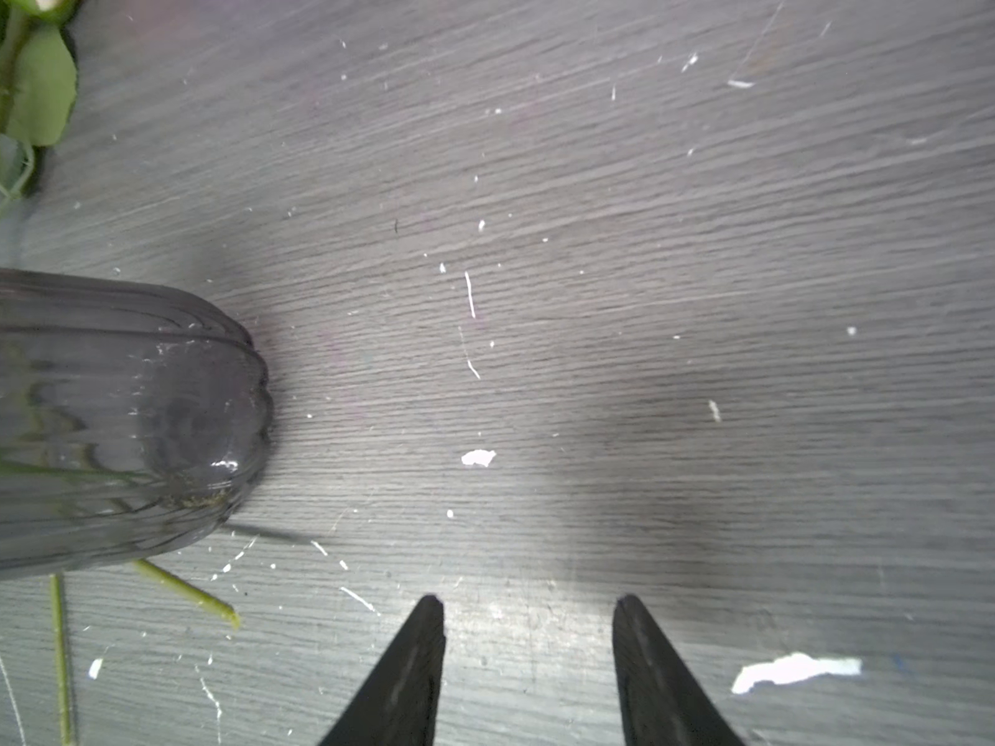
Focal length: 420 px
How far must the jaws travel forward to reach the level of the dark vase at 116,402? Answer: 2.2 inches
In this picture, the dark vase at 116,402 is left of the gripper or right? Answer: left
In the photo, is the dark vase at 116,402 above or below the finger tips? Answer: above
